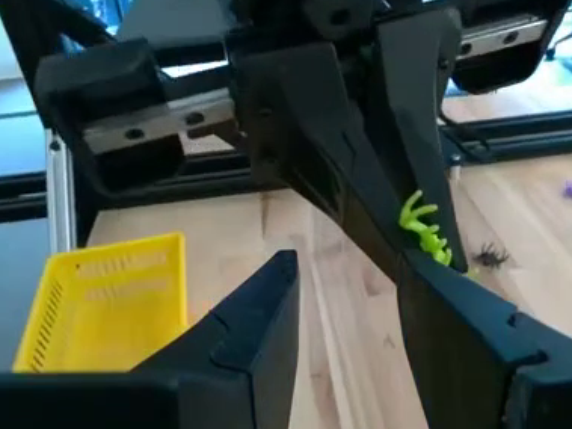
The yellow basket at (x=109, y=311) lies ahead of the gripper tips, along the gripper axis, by 0.268 m.
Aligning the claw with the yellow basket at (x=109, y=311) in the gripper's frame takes 0.186 m left and 0.200 m down.
